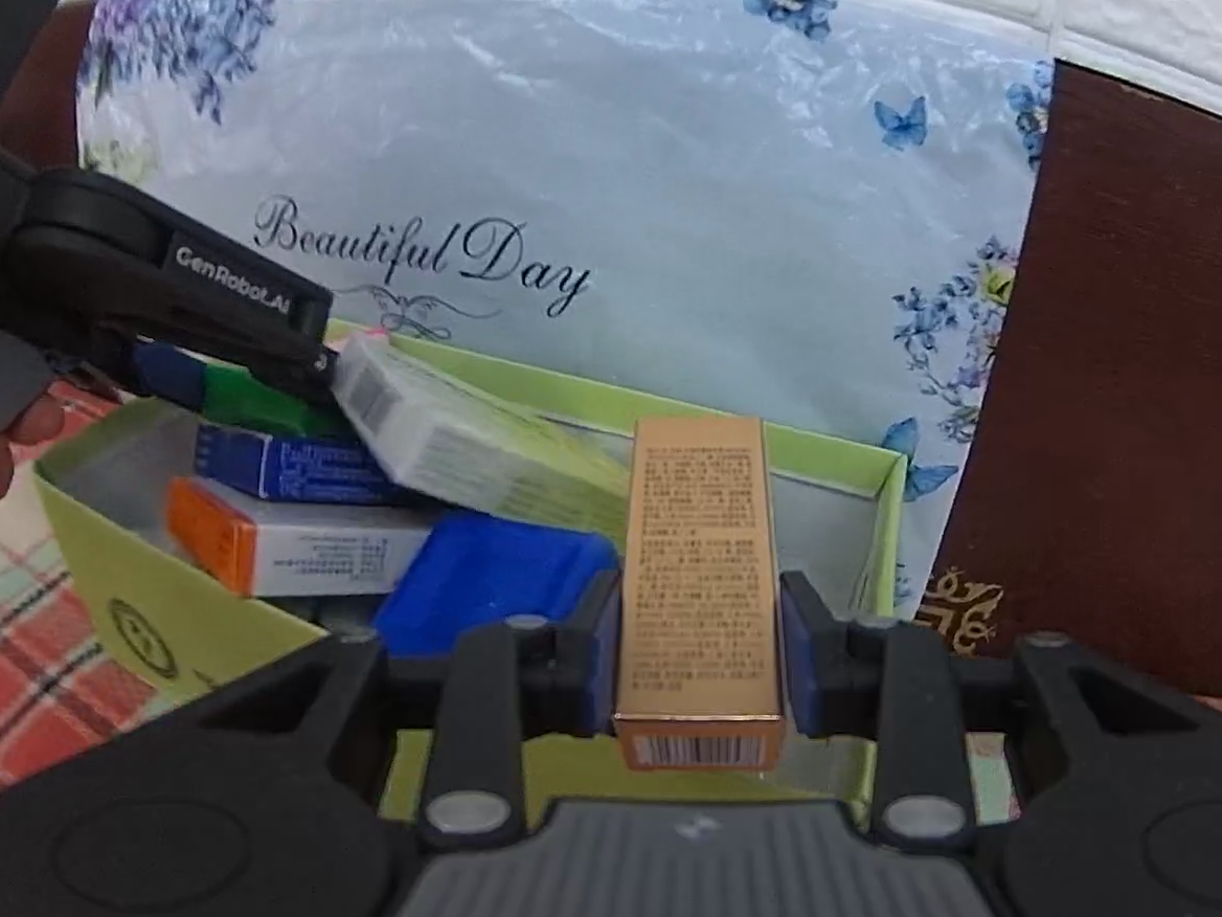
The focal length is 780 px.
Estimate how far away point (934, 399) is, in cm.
27.6
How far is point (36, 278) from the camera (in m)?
0.12
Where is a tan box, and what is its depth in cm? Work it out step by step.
Pixel: (701, 617)
Edge pixels: (623, 593), (776, 593)
Span in the image = 776 - 623 = 153 px
Real span ~ 2.7 cm
Distance from the camera = focal length * real span / span in the image = 780 * 2.7 / 153 = 13.8 cm
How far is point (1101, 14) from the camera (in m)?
0.23
